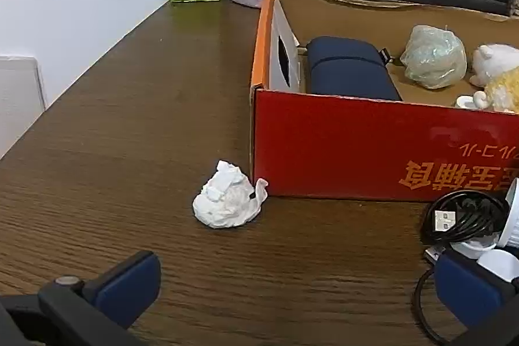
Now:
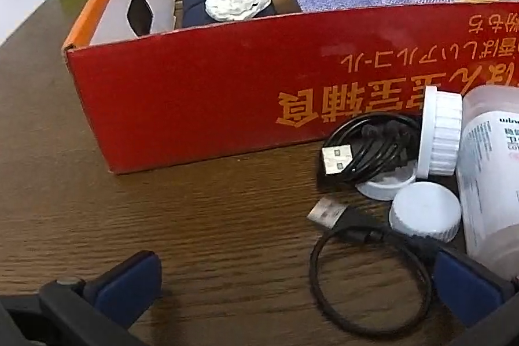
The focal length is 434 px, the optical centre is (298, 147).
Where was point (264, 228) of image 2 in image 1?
[379, 263]
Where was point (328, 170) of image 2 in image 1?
[437, 228]
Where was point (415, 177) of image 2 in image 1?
[496, 245]
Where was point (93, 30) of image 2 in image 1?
[266, 72]
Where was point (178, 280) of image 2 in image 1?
[310, 290]
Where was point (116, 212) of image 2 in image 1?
[255, 226]
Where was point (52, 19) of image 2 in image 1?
[171, 31]
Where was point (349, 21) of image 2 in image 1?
[474, 119]
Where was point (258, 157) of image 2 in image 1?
[376, 206]
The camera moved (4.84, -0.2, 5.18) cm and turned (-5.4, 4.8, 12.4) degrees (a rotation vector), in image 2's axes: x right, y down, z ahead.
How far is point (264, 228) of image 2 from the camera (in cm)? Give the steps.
In image 1: (379, 263)
Lens distortion: small
With the camera's turn undone = (379, 263) rotated by (5.4, -4.8, -12.4) degrees = (359, 204)
Disparity in x = 359 − 264 = 95 px
Pixels from centre = 359 − 298 = 61 px
Depth = (focal length × move right − pixels from centre × move ahead) ÷ disparity = (434 × 4.84 − 61 × 5.18) ÷ 95 = (2100.56 − 315.98) ÷ 95 = 1784.58 ÷ 95 = 18.8 cm
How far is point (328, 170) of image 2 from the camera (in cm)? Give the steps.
In image 1: (437, 228)
Lens distortion: too large to triangulate
Depth by eye ≈ 17.7 cm
